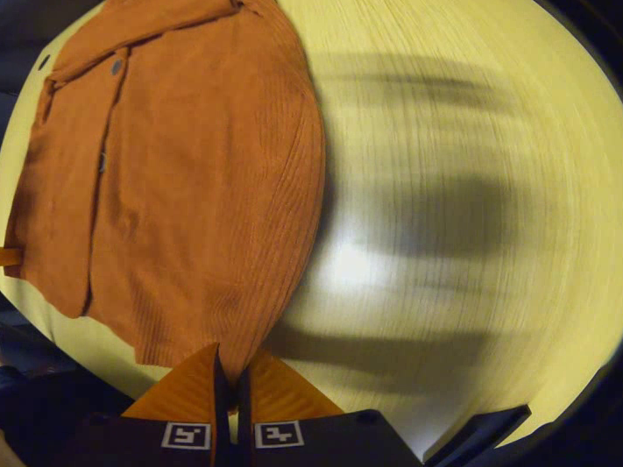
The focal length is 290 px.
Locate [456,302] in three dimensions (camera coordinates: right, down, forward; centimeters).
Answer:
(8.0, 4.0, 13.3)

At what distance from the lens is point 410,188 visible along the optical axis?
14.2cm

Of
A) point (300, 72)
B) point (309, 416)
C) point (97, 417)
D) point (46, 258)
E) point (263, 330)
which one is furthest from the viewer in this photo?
point (46, 258)

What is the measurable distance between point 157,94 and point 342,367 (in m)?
0.253

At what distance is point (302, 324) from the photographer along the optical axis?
0.151 metres

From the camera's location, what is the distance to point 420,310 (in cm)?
13.7

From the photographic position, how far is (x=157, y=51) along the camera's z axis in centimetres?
17.9

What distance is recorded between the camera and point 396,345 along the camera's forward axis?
0.453 ft

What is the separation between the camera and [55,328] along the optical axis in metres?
0.207

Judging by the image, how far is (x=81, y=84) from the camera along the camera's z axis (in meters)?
0.213

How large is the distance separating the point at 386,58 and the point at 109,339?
323mm

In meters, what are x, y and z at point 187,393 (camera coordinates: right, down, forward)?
(-0.041, 0.068, 0.081)

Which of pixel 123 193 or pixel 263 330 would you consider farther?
pixel 123 193

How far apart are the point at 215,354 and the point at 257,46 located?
8.63 inches

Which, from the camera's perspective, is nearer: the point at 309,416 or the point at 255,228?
the point at 309,416

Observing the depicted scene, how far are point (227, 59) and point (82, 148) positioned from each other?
16.9 cm

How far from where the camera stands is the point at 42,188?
22.2 cm

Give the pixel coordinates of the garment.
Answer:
[186, 170]
